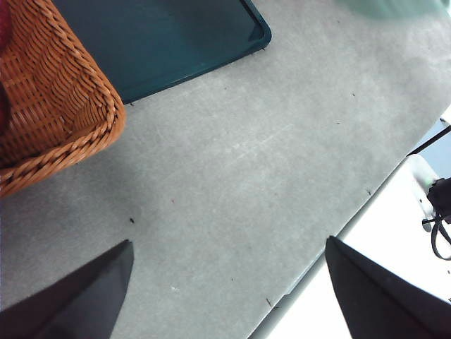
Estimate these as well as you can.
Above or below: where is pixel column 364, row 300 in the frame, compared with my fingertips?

In the frame, pixel column 364, row 300 is below the fingertips.

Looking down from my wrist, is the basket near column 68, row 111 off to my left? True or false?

true

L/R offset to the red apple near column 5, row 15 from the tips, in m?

Lining my fingers up with the red apple near column 5, row 15 takes a sideways move of 0.177 m to the left.

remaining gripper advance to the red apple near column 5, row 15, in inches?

The axial distance from the jaws to the red apple near column 5, row 15 is 6.7 in.

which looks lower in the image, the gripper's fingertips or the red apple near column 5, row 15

In the image, the gripper's fingertips appear lower than the red apple near column 5, row 15.

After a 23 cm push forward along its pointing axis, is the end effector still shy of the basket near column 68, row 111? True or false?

false

